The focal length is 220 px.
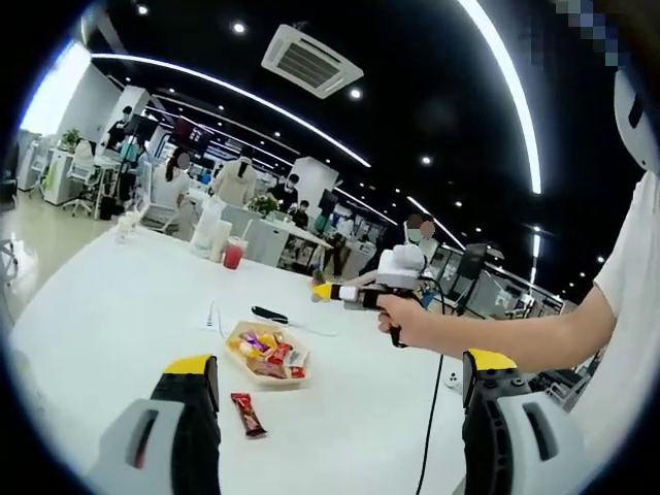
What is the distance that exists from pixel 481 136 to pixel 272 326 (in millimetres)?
3204

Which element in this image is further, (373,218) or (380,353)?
(373,218)

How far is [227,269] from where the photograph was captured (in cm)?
82.1

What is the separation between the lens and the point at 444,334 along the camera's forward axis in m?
0.265

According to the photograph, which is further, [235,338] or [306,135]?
[306,135]

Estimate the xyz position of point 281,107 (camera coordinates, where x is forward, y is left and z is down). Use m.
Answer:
(2.998, 0.944, -2.477)

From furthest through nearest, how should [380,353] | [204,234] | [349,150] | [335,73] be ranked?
[349,150]
[335,73]
[204,234]
[380,353]

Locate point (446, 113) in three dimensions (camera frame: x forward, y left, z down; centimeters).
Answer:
(212.9, -141.1, -181.5)

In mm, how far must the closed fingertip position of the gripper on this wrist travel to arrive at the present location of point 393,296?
228

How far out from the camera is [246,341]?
450mm

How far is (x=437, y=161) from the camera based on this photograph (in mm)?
3377

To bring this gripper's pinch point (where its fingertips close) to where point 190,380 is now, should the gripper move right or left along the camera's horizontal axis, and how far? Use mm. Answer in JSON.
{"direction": "left", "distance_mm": 62}

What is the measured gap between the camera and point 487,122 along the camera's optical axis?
182.1cm

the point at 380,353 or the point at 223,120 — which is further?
the point at 223,120

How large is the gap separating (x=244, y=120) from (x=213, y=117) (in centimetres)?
120.9

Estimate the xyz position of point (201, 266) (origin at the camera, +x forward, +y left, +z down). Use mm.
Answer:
(724, 520, 47)

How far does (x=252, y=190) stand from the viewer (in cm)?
230.6

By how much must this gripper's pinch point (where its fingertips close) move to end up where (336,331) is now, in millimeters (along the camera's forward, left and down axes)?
(628, -2, 227)

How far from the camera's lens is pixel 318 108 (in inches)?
127.00

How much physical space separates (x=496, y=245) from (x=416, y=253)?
21.148ft

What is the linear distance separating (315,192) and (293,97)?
2866mm

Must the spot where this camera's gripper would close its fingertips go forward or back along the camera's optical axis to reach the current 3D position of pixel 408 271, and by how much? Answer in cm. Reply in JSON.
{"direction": "forward", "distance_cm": 21.6}

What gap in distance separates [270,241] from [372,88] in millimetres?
2540

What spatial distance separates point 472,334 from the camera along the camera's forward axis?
0.783ft

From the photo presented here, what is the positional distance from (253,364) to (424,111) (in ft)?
10.445

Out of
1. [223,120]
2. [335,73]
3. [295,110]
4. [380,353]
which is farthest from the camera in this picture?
[223,120]

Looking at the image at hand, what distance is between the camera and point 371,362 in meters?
0.631
